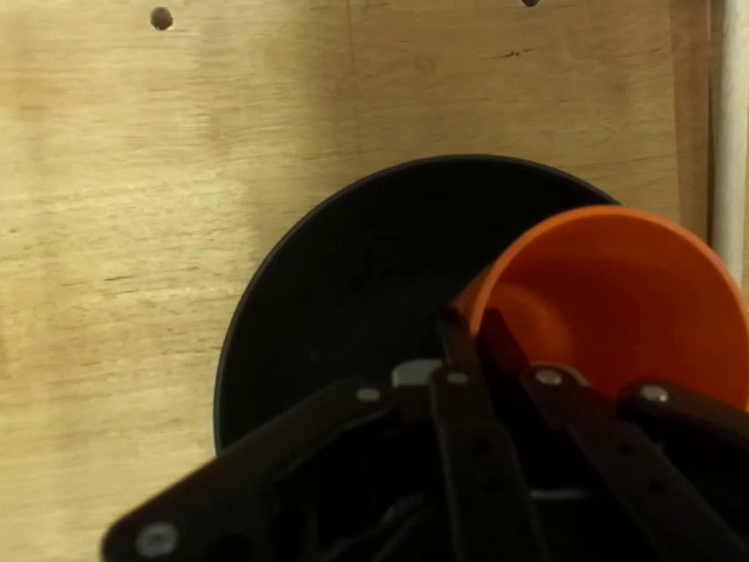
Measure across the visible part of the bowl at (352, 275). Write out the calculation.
Real size ~ 13.8 cm
Edges: (214, 417), (520, 160)
Size in pixels = sqrt((520 - 214)**2 + (417 - 160)**2) = 400 px
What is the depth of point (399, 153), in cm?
28.0
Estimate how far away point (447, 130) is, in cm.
28.0
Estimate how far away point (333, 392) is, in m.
0.12
